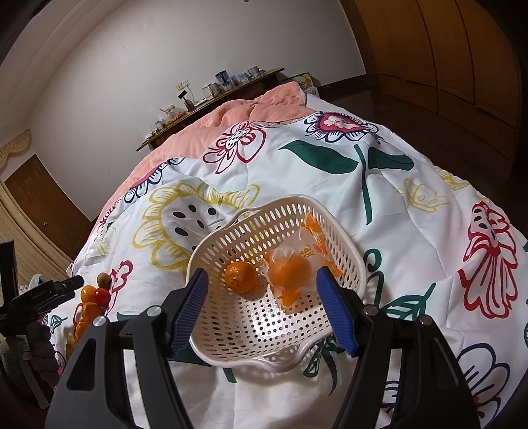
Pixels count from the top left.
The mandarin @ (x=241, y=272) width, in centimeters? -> 4.2 centimeters
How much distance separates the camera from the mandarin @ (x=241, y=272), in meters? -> 0.236 meters
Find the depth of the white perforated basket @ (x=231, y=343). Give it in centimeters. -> 18.4 centimeters
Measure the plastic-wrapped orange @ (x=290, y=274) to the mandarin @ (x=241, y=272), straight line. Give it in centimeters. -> 6.8 centimeters
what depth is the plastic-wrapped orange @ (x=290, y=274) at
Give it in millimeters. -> 195 millimeters
